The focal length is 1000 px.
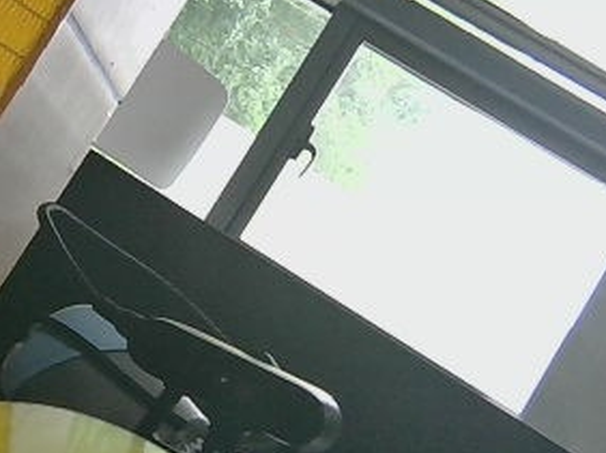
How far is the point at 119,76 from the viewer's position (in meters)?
1.396

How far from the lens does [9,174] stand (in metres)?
1.205

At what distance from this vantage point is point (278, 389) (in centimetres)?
42.8

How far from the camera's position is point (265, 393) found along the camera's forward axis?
16.89 inches

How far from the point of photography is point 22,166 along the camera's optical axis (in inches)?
48.48

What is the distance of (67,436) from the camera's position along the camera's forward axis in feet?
0.546

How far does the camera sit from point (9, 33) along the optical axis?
87.7cm

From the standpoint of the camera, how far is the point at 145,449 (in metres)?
0.180

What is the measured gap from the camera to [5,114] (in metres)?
1.089

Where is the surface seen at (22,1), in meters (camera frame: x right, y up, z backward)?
(-0.252, 0.203, -0.879)
